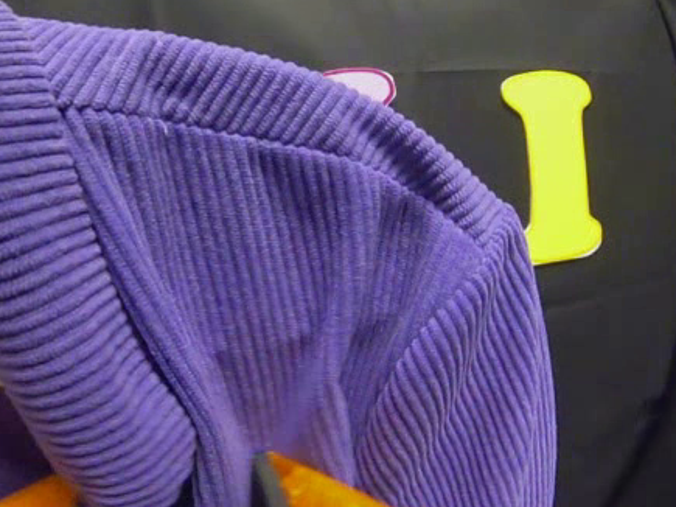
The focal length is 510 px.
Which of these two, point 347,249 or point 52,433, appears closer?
point 52,433

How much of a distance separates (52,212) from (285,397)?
81 millimetres

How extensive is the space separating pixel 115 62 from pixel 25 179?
0.038m

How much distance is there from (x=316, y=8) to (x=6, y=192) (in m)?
0.605

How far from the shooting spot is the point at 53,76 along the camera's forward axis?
84 millimetres

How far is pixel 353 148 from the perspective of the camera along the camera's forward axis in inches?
4.74

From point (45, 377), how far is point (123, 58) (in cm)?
7.8

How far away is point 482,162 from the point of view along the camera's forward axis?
2.014 ft

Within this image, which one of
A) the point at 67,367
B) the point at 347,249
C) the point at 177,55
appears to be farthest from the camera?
the point at 347,249

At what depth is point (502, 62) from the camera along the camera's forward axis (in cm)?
61.6

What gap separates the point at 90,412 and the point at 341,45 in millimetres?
599

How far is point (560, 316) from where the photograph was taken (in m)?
0.650

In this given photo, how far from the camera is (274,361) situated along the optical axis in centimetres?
12.4

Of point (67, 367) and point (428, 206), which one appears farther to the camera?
point (428, 206)

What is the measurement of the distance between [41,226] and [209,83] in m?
0.053

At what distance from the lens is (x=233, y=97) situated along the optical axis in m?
0.107

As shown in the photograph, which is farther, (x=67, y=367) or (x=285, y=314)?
(x=285, y=314)

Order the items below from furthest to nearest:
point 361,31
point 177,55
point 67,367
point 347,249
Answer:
point 361,31 > point 347,249 > point 177,55 > point 67,367

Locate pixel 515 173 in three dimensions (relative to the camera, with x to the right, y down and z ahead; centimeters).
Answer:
(23.9, -11.2, 62.3)

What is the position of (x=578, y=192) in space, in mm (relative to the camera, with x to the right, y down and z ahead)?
(347, -89, 641)

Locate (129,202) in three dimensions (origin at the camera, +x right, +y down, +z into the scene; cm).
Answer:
(-4.4, -1.2, 9.8)

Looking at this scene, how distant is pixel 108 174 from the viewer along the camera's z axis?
9.2 centimetres

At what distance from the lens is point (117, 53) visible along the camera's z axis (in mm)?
94
